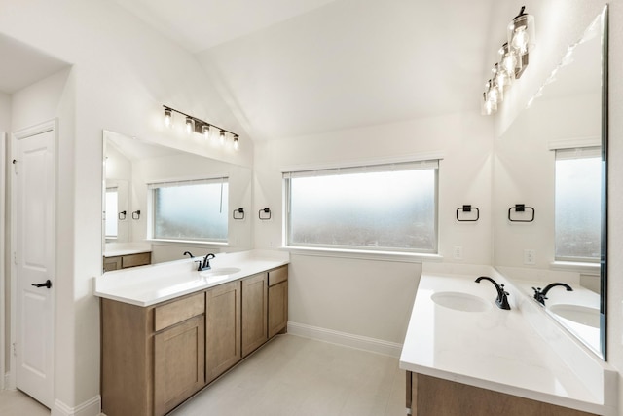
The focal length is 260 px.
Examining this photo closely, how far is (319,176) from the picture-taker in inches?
127

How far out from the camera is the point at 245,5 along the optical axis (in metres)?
2.04

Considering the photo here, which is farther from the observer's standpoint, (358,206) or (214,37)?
(358,206)

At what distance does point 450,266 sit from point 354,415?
153 centimetres

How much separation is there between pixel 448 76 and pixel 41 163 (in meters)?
3.38

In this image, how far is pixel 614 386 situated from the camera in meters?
0.80

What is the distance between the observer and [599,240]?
35.6 inches

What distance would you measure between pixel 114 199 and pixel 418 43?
2.76 meters

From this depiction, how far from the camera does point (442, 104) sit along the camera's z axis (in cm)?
250

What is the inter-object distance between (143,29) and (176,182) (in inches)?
53.2

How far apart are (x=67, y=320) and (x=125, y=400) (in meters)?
0.69

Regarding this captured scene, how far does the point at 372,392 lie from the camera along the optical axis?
2.19 meters

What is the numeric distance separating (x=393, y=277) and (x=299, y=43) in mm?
2422

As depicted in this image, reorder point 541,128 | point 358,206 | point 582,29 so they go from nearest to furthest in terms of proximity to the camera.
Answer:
point 582,29, point 541,128, point 358,206

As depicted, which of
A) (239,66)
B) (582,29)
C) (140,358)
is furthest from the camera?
(239,66)

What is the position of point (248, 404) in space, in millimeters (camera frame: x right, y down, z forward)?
(-487, 1524, 2027)

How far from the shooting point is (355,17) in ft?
6.64

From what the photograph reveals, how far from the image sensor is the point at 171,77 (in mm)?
2471

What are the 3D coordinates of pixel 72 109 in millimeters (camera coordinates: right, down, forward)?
(-1678, -690, 1837)

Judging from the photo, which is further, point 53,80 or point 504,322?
point 53,80

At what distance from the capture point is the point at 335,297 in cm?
302

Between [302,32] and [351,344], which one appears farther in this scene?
[351,344]

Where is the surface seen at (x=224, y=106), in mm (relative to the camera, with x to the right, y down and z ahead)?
(-1015, -1179, 3047)
